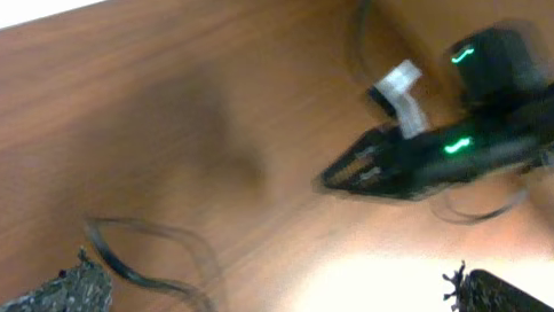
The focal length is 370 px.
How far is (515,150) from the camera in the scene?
0.30 meters

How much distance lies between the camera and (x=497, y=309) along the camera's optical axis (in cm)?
8.3

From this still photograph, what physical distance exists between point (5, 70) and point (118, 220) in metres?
0.23

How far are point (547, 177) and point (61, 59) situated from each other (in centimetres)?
88.9

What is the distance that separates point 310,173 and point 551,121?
1.097 ft

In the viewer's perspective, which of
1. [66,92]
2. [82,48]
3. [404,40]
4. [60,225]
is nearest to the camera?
[60,225]

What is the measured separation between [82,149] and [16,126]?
0.243 feet

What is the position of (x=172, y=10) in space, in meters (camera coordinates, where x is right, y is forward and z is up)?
(-0.163, 0.585, 0.226)

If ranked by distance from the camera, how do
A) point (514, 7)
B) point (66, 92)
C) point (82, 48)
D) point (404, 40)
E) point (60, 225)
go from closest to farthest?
point (60, 225) → point (66, 92) → point (82, 48) → point (514, 7) → point (404, 40)

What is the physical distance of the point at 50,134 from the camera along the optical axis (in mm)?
447

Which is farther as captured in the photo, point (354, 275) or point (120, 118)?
point (354, 275)

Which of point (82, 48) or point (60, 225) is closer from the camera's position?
point (60, 225)

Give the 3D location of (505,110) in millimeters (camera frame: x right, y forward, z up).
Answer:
(194, 305, 38)

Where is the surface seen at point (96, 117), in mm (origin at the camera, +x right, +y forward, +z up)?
(-226, 474, 48)

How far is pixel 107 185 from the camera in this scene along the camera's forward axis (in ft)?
1.47

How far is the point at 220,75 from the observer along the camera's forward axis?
56.9cm

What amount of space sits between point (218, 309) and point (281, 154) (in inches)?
8.95

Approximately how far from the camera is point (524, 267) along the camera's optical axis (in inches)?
25.55

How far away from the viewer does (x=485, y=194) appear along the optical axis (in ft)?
2.25

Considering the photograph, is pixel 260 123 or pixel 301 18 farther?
pixel 301 18

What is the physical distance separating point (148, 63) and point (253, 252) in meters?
0.30

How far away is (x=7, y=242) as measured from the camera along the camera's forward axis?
0.39m

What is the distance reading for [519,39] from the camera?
31.1cm
